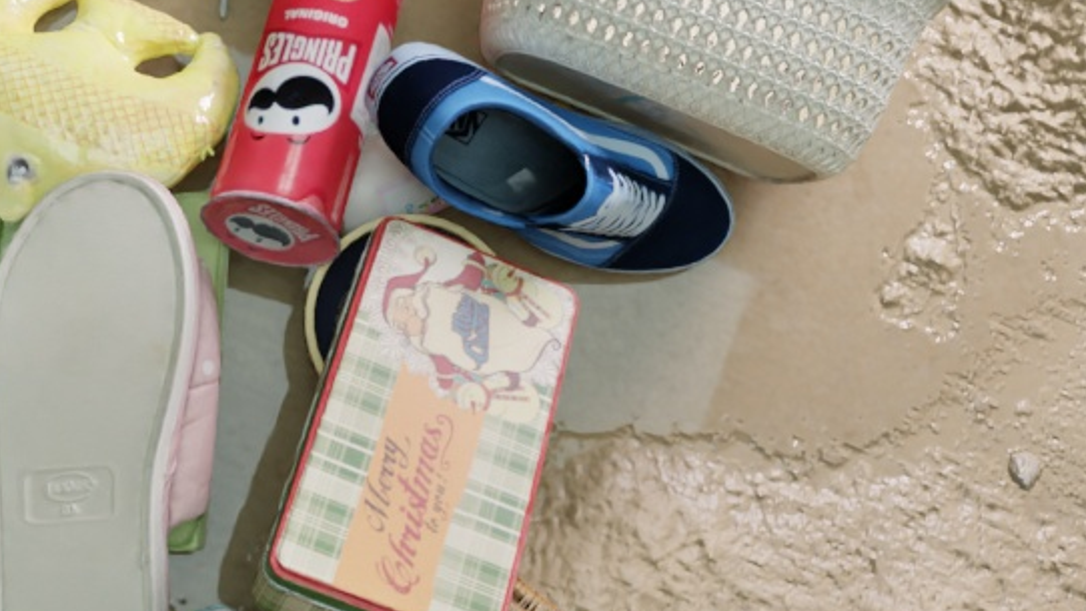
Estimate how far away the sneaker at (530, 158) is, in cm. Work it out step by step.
Opposite edges: (369, 86), (728, 240)
Real size parallel to the image plane ≈ 20.2 cm
Size in the image = sqrt((728 - 369)^2 + (240 - 86)^2) = 391 px
Focal length ≈ 1840 px
Depth = focal length * real size / size in the image = 1840 * 20.2 / 391 = 95.1 cm
